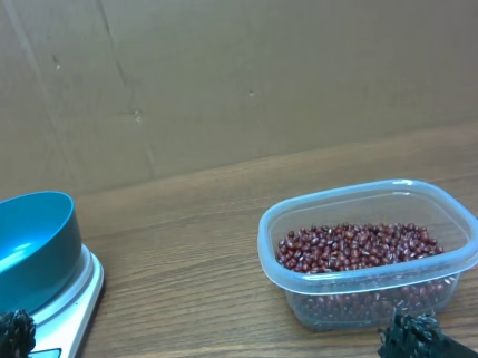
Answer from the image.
Input: How far are the tips of the gripper jaws from the white scale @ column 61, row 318? Roughly is fine.
Output: 299 millimeters.
Input: if the hand moves 90 millimeters straight ahead, does it still fall short of the bowl @ column 353, row 299
Output: Yes.
Input: Does the bowl @ column 353, row 299 appear on the right-hand side relative to the gripper?
Output: Yes.
